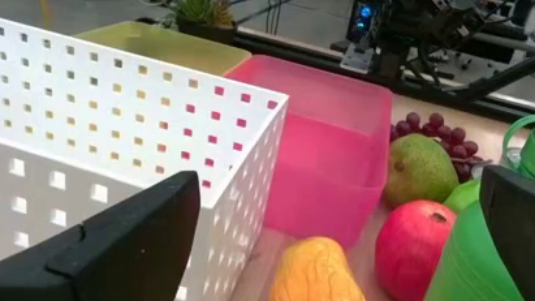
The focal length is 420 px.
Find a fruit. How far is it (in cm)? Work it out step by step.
Location: (415, 229)
Opposite edges: (389, 294), (427, 201)
Span in the image = √((427 - 389)² + (294 - 201)²) = 100 px
True span ≈ 7.1 cm
Depth = focal length · true span / span in the image = 420 · 7.1 / 100 = 29.8 cm
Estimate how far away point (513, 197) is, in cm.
9.2
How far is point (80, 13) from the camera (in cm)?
352.9
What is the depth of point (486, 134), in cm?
63.9
